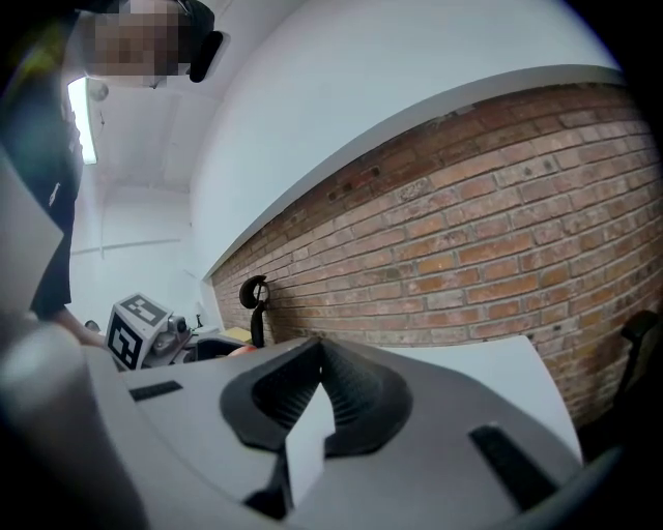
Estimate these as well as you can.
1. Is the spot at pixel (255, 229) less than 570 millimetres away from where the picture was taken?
No.
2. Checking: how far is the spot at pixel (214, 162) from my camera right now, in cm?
104
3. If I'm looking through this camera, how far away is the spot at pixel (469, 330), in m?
0.36
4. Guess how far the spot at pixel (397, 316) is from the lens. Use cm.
49
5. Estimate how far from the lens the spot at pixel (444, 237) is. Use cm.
38
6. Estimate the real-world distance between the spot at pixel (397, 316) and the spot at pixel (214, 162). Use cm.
172
